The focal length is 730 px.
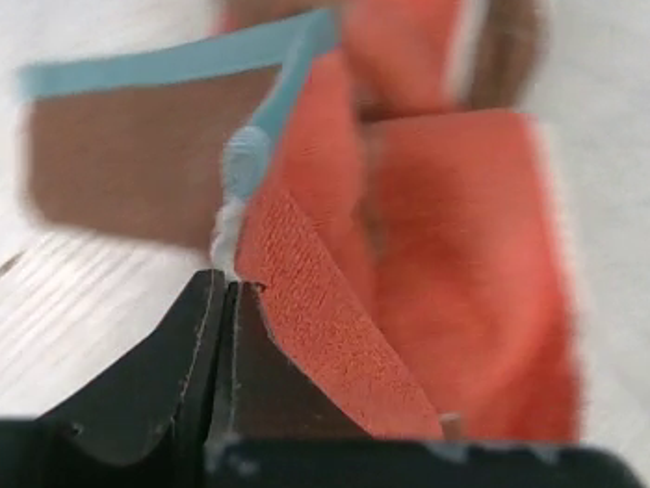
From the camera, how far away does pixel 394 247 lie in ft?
0.875

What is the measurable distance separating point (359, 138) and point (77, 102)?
0.112m

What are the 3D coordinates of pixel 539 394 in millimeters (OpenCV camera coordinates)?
(77, 55, 277)

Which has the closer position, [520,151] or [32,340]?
[520,151]

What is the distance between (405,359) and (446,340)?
1.6 cm

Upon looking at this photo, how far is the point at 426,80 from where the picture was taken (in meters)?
0.283

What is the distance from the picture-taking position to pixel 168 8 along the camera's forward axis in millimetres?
281

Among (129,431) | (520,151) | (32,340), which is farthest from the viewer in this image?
(32,340)

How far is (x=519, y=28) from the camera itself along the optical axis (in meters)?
0.292

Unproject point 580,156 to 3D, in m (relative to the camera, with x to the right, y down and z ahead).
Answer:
(0.104, -0.036, 0.308)

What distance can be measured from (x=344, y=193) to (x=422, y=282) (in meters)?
0.048

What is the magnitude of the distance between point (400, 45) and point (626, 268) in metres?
0.133

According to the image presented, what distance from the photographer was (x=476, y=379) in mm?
269

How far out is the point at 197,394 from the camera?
87mm

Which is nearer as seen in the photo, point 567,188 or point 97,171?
point 97,171

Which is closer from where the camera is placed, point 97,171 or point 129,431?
point 129,431

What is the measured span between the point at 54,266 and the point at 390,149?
14.0 centimetres

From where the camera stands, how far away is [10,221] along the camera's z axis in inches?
11.05

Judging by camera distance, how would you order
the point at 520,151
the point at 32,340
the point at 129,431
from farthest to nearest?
1. the point at 32,340
2. the point at 520,151
3. the point at 129,431

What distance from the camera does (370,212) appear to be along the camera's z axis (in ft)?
0.866

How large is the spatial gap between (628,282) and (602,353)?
0.102 ft

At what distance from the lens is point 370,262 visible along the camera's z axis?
0.867 ft

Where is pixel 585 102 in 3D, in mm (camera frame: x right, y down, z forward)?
(106, -58, 306)
